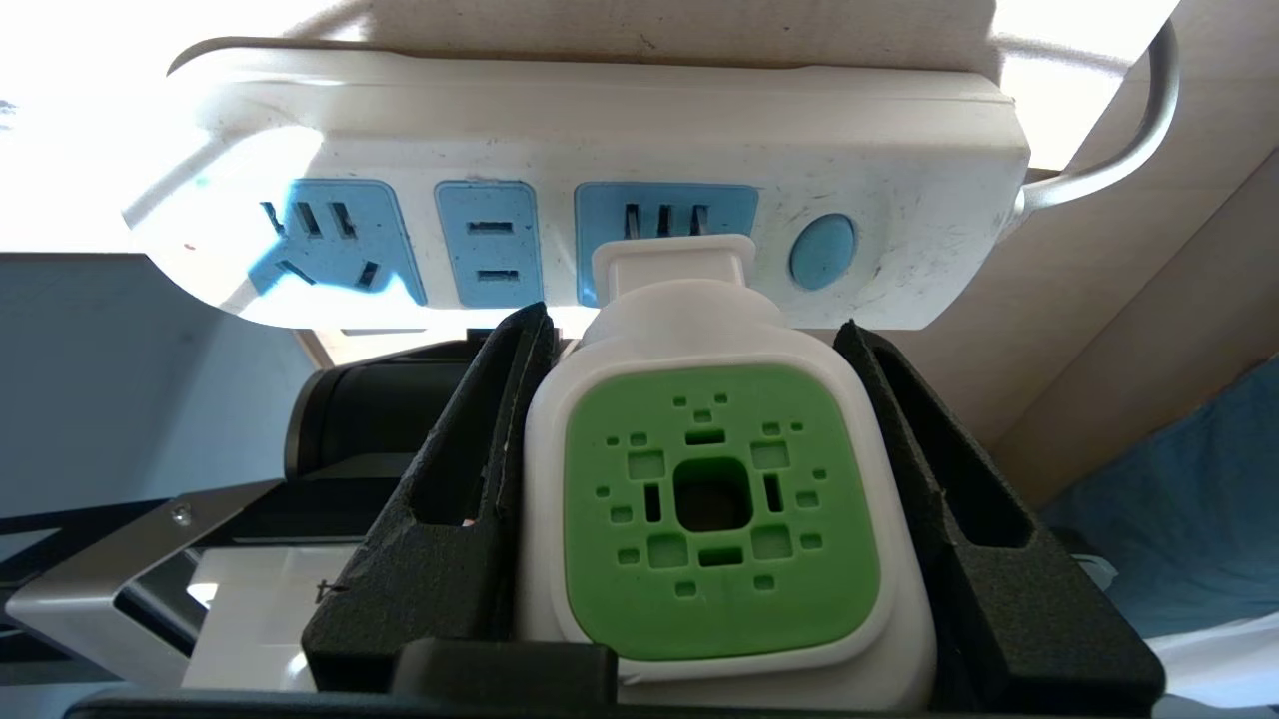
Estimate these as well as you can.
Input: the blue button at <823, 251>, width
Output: About 2.1 centimeters.
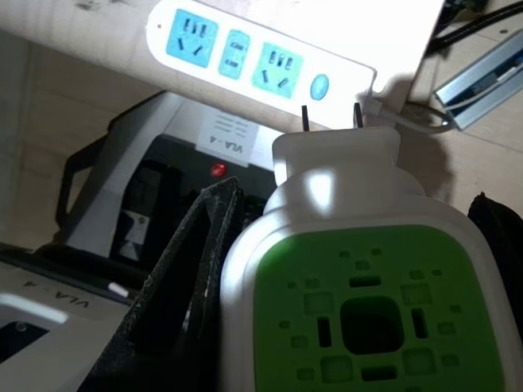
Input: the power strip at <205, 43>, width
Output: About 5.2 centimeters.
